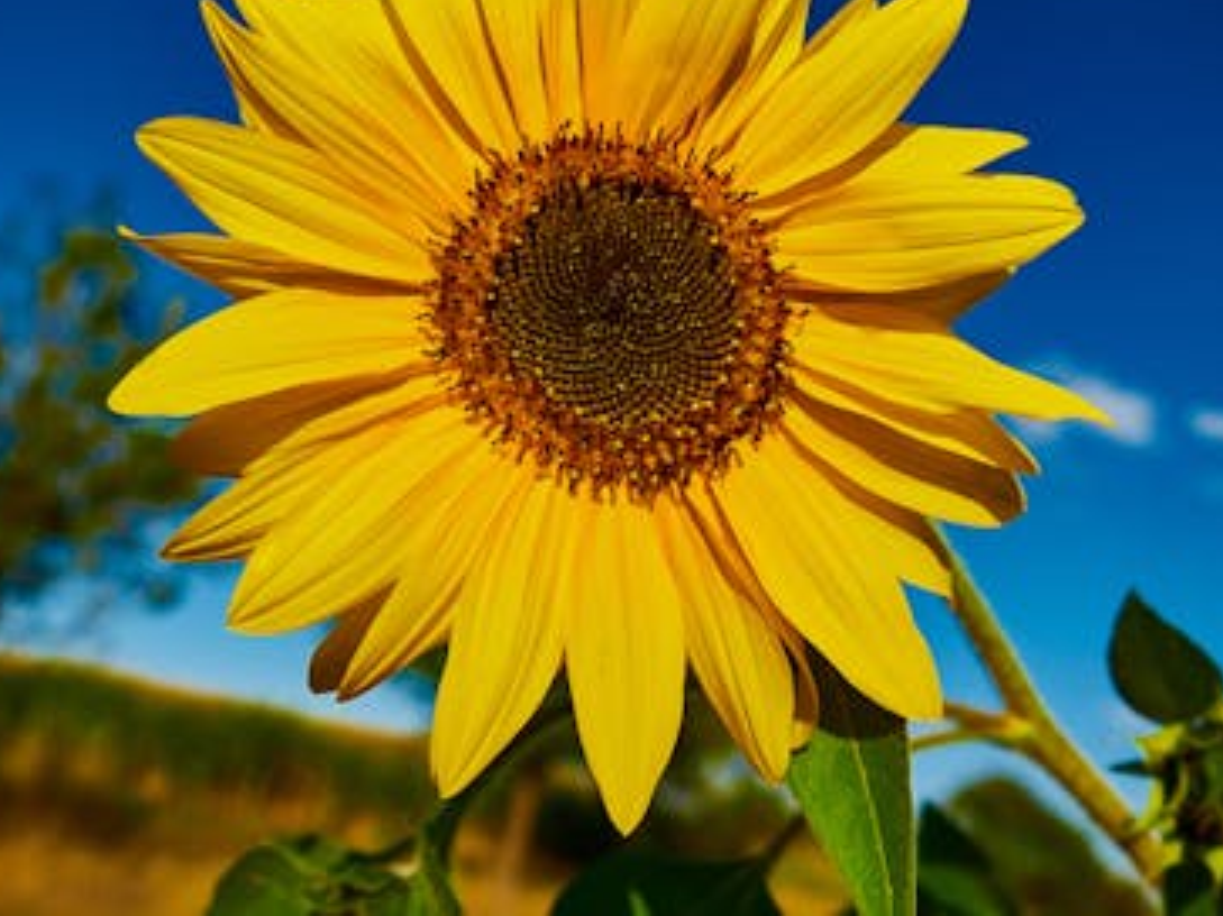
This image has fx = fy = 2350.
Compute the depth of the green stem @ (1046, 725) in camera coordinates. 42.4 centimeters
So how far away from us is the yellow petal @ (624, 658) in this picture? 39.4 centimeters
If I'm looking through this camera, how far away is the spot at (756, 503)? 40.6 centimeters
Find the depth of the flower disc florets @ (611, 314). 44.6 centimeters
From where this photo was taken, how far away is the spot at (493, 702)? 38.8 centimeters
Could you estimate how far the spot at (571, 197) is from the camera? 42.9 centimeters
